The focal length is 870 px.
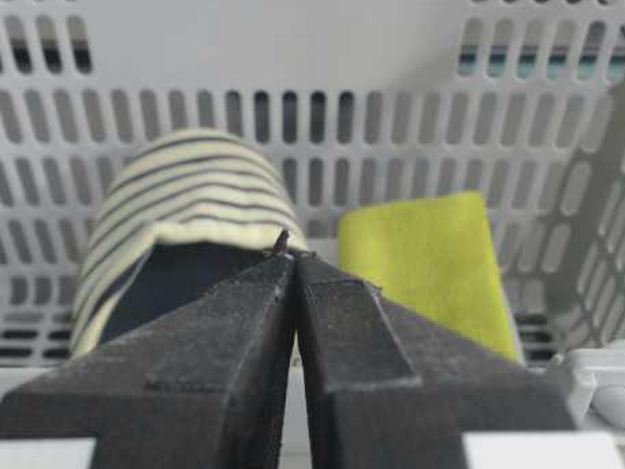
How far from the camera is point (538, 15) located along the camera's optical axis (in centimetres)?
42.2

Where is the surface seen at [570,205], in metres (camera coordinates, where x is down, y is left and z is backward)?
(-0.017, -0.154, -0.518)

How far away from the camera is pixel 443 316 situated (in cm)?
39.8

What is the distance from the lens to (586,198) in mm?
508

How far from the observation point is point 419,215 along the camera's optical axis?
44.3 centimetres

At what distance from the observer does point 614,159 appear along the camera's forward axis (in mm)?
476

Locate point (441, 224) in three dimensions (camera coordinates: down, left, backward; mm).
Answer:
(-5, -64, -435)

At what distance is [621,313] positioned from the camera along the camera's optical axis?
46.4cm

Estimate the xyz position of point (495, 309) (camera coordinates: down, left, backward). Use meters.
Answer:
(0.034, -0.082, -0.391)

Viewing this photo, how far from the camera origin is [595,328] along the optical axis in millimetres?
500

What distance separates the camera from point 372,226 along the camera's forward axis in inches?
17.51

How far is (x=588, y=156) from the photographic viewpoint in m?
0.49
